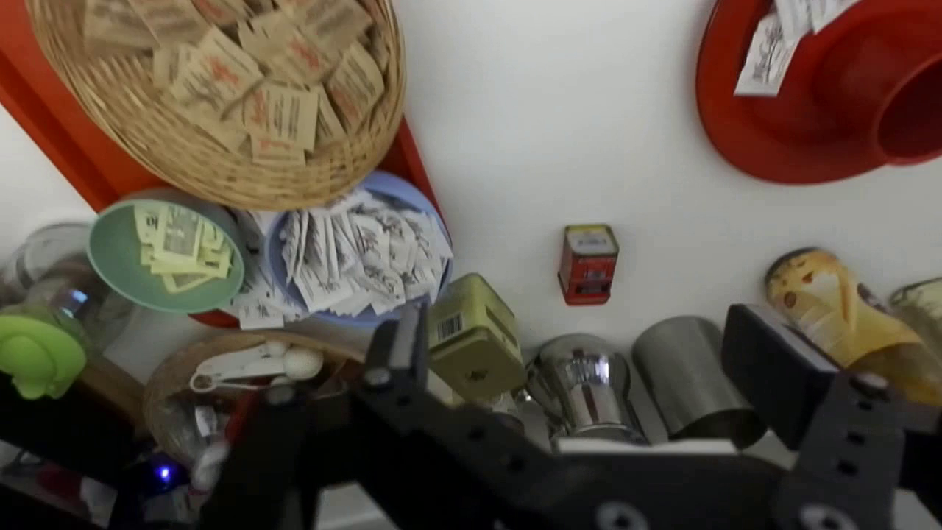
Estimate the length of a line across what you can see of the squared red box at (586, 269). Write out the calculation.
True size ≈ 8.1 cm
Edge pixels: (582, 306), (593, 224)
Apparent size = √((593 − 582)² + (306 − 224)²) = 83 px
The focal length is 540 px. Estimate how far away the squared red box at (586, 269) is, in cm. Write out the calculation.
Depth = focal length × true size / apparent size = 540 × 8.1 / 83 = 52.7 cm
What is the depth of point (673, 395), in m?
0.567
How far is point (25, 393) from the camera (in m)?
0.488
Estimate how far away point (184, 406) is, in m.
0.620
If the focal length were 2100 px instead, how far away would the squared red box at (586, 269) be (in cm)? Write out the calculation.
Depth = focal length × true size / apparent size = 2100 × 8.1 / 83 = 204.9 cm
